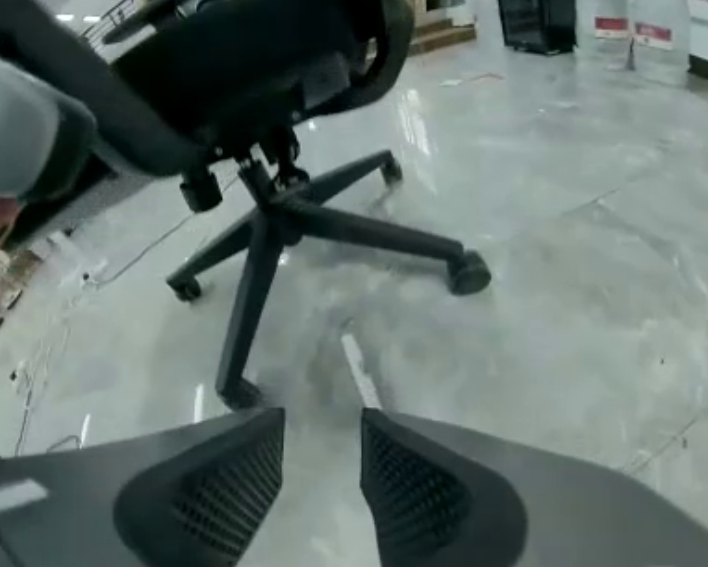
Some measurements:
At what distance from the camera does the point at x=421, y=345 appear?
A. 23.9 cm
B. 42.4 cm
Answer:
B. 42.4 cm
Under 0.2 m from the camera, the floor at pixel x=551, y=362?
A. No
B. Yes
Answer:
A. No
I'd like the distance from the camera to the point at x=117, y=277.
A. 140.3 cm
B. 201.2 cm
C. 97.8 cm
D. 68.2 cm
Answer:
C. 97.8 cm
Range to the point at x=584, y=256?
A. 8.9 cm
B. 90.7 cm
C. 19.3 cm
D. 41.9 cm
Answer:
D. 41.9 cm
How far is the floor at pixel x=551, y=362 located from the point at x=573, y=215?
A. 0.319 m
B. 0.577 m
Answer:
A. 0.319 m
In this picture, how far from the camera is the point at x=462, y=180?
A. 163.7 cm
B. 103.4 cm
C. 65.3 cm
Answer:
C. 65.3 cm
